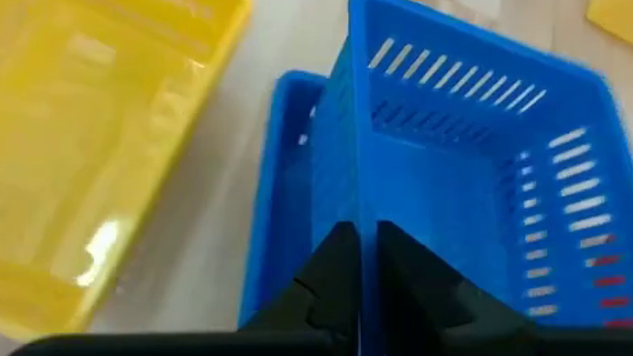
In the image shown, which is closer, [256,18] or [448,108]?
[448,108]

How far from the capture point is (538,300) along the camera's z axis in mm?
174

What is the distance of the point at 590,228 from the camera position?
16.3 centimetres

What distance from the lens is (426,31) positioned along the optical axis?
15.8 centimetres

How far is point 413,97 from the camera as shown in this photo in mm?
183

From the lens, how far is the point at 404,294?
7.3 centimetres

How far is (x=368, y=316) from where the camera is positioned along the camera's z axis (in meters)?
0.088

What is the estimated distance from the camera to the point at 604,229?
0.159 metres

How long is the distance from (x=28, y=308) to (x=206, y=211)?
0.276 feet

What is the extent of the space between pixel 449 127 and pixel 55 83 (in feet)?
0.623

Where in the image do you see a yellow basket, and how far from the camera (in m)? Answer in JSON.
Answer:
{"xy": [26, 149], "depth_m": 0.208}

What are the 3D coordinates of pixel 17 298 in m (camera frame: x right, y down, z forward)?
(-0.114, 0.046, 0.170)

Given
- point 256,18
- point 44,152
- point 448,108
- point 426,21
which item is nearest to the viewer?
point 426,21

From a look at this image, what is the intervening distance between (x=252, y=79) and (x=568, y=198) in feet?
0.544

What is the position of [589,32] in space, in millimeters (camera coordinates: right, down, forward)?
(201, -107, 322)

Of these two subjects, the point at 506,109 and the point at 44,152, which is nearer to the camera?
the point at 506,109

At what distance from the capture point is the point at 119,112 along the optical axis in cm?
22.3

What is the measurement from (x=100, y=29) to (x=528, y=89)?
8.21 inches
